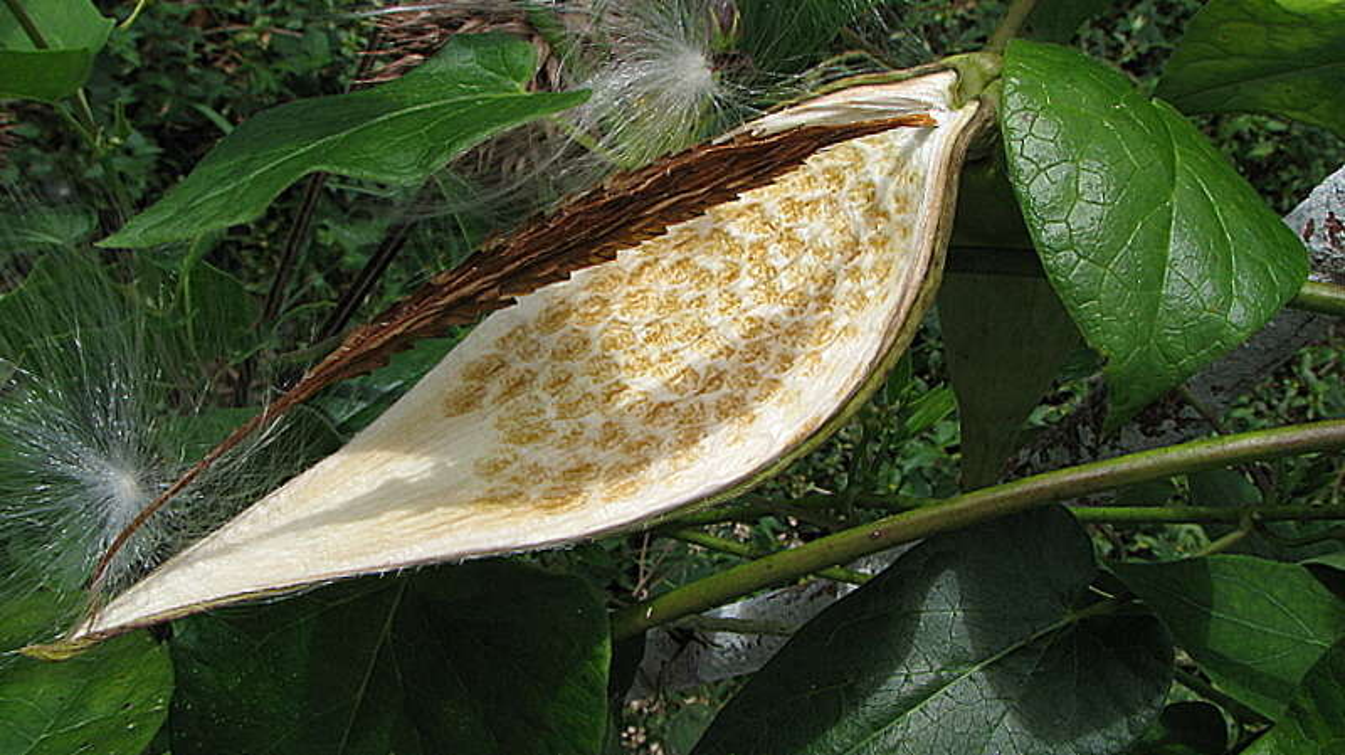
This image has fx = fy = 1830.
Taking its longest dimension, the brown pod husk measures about 125 mm.
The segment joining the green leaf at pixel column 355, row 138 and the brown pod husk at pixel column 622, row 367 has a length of 42 mm.
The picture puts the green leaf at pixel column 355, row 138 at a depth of 212 mm.
